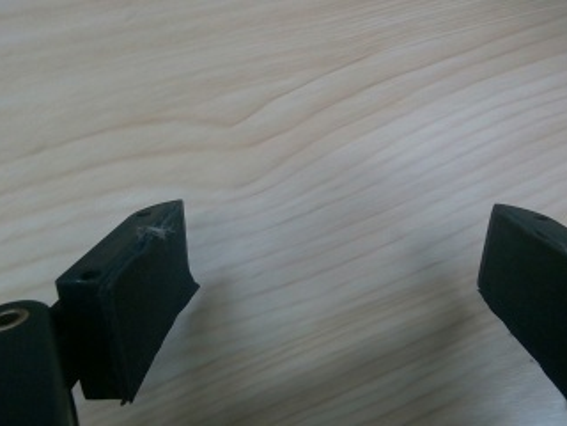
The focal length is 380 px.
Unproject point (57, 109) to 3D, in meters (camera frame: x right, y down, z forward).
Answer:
(-0.082, -0.038, 0.142)

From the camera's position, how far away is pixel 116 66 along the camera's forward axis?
0.15 metres

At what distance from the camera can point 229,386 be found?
0.10 metres

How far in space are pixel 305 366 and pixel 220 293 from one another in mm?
31

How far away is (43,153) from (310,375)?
114 millimetres

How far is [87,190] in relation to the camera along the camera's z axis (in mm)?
126

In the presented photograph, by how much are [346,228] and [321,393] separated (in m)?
0.05

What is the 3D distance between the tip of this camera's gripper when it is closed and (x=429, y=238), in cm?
2.9

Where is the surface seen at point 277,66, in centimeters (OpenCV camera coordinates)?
(-0.2, -5.6, 14.7)

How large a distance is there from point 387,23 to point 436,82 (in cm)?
3.6

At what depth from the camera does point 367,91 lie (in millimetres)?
139

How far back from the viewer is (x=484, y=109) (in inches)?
5.23

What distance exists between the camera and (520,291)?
7.7cm

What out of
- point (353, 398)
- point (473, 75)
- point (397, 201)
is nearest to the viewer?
point (353, 398)

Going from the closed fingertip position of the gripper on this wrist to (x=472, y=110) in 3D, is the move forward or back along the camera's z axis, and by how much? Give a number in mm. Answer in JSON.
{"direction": "forward", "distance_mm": 21}

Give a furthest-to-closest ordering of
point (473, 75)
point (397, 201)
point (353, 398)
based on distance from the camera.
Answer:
point (473, 75), point (397, 201), point (353, 398)

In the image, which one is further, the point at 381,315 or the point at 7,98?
the point at 7,98

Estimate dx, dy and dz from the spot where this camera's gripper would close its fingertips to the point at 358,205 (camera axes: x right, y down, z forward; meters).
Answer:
(0.009, -0.009, 0.007)

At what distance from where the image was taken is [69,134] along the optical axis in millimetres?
137

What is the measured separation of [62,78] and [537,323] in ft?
0.56

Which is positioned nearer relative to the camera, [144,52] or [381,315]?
[381,315]

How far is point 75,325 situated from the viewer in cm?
6.6

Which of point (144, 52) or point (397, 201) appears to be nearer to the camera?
point (397, 201)

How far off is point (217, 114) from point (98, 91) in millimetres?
47

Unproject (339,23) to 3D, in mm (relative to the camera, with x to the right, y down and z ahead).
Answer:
(23, -77, 156)

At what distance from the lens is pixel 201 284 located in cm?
11.1

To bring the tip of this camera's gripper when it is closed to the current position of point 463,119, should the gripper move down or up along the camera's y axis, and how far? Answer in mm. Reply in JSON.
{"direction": "up", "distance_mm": 39}
